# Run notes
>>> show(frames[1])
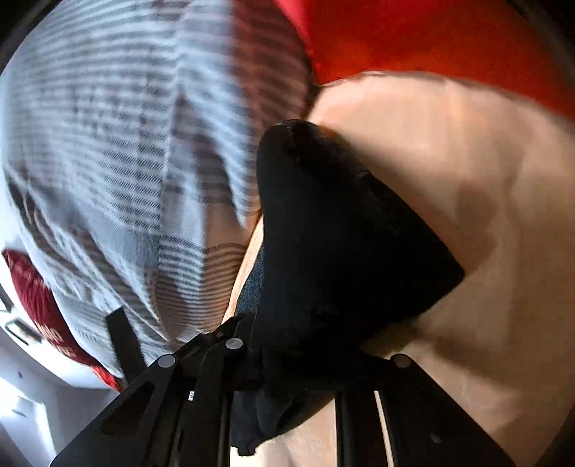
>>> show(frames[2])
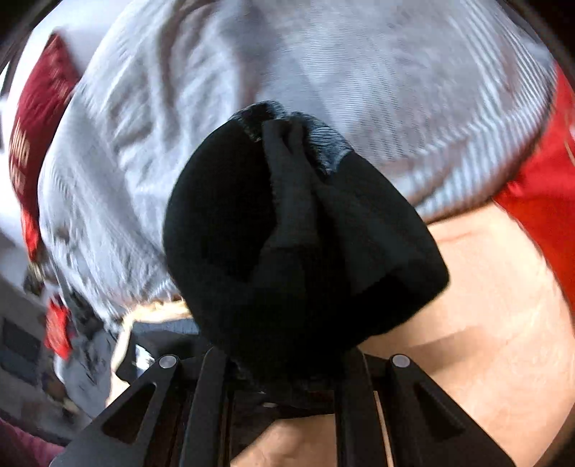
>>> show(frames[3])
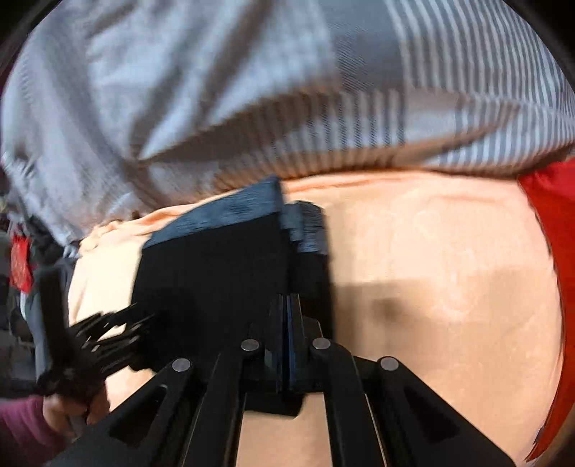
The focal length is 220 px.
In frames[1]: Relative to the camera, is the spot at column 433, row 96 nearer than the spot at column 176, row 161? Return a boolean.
true
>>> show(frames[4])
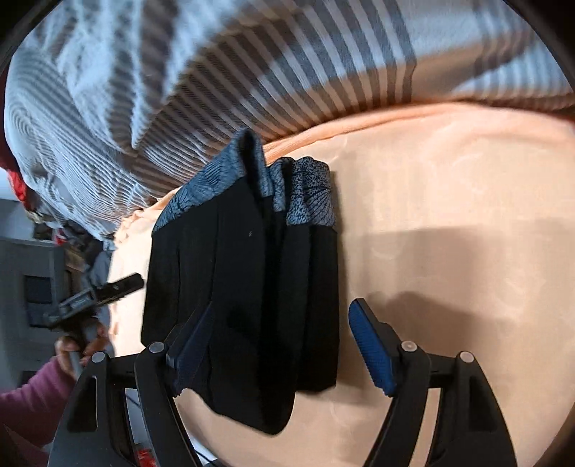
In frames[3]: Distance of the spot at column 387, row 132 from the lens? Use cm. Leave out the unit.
17.7
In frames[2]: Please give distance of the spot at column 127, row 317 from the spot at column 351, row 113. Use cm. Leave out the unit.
83.0
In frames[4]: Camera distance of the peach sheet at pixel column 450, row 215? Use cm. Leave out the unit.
11.6
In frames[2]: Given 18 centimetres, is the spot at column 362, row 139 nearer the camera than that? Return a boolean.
false
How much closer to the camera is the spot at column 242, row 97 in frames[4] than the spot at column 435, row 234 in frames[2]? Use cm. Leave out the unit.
12.2
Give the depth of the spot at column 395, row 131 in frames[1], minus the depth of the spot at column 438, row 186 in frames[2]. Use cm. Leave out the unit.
-14.7
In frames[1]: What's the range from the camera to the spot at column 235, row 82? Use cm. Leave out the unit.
12.5
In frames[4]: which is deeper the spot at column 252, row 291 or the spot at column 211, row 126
spot at column 211, row 126
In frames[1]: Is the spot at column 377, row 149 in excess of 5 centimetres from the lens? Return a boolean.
true
